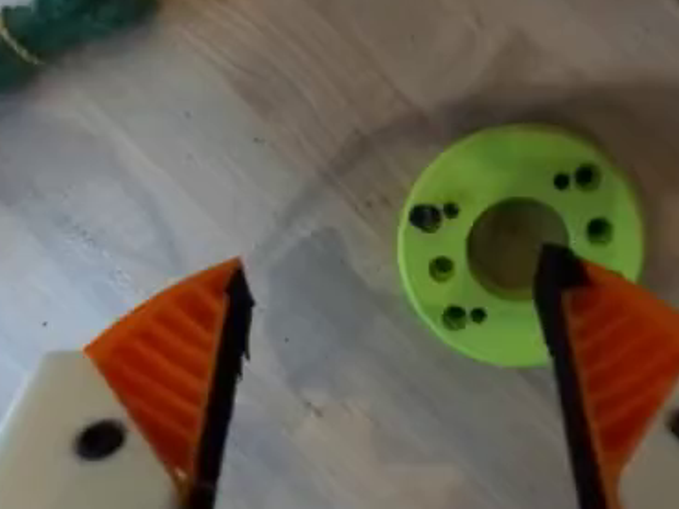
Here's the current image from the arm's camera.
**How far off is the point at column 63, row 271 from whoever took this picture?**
30 cm.

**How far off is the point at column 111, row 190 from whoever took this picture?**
29 cm.

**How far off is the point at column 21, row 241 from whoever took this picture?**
31 cm.

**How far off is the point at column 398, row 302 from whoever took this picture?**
28 cm.

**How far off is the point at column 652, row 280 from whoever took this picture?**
26 cm.

